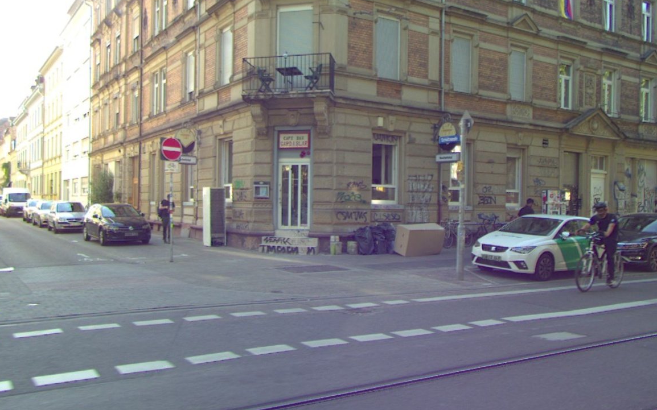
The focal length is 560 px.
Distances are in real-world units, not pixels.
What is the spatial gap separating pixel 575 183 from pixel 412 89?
1049cm

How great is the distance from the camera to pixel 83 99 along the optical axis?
39.5 metres

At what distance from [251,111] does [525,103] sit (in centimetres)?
1198

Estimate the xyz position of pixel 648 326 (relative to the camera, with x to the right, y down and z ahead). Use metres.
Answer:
(4.02, 1.47, 7.58)

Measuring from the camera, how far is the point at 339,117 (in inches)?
694

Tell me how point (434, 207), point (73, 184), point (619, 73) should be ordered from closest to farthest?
point (434, 207)
point (619, 73)
point (73, 184)

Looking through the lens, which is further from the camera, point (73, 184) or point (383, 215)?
point (73, 184)

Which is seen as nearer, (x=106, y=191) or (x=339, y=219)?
(x=339, y=219)

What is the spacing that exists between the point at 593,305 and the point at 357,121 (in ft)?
33.4

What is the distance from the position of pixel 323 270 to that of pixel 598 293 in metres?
5.26

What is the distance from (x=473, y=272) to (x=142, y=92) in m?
20.4

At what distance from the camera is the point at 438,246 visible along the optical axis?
18.7m

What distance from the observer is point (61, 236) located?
2130 cm

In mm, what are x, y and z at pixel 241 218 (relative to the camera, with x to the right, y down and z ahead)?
(-2910, 417, 18325)

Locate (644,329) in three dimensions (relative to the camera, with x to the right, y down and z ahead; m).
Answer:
(3.84, 1.47, 7.33)

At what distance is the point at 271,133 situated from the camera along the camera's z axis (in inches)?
702

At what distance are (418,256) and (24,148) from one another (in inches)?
2551

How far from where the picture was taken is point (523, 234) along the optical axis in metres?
13.5

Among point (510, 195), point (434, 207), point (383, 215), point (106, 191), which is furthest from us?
point (106, 191)

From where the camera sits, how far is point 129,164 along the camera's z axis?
30.1 meters

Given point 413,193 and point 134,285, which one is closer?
point 134,285

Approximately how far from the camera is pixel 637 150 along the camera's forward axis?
94.1ft

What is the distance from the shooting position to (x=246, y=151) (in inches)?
709
